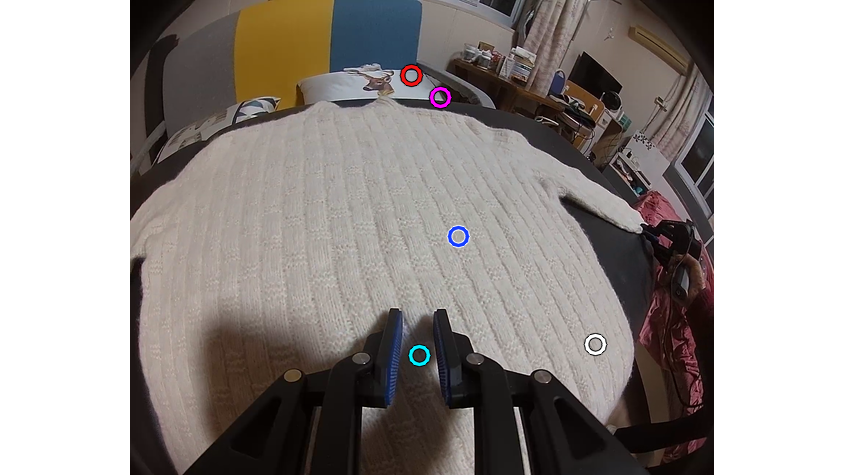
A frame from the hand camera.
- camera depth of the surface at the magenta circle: 0.655 m
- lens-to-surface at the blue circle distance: 0.167 m
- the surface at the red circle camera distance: 0.642 m
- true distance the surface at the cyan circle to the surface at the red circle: 0.899 m
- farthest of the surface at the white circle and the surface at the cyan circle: the surface at the white circle
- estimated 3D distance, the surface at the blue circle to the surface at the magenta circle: 0.735 m
